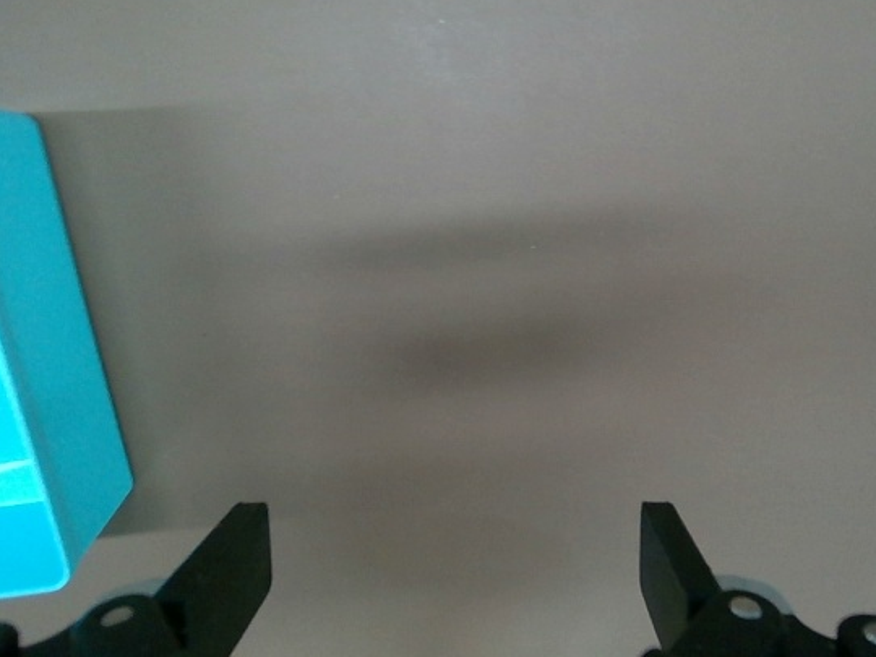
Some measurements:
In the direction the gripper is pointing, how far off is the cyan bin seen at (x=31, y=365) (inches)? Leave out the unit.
9.4
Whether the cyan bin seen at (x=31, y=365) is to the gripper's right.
no
